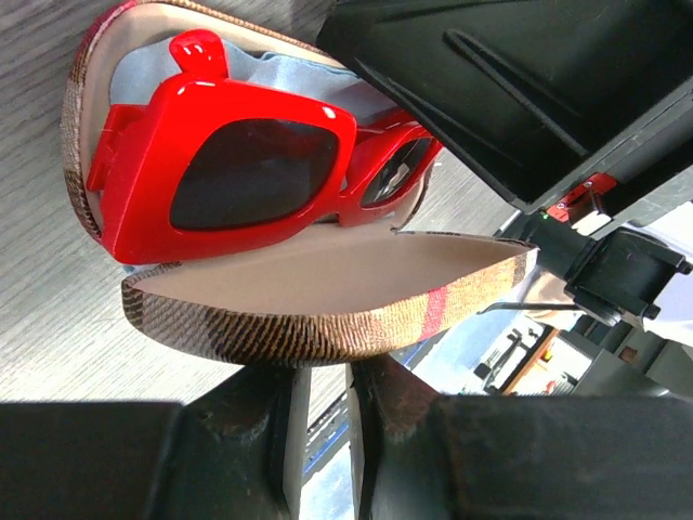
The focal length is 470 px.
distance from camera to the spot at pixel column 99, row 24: 0.090 m
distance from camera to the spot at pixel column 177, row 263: 0.113 m
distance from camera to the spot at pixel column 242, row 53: 0.106 m
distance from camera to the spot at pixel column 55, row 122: 0.103 m
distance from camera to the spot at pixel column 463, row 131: 0.140 m
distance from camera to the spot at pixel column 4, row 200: 0.103 m
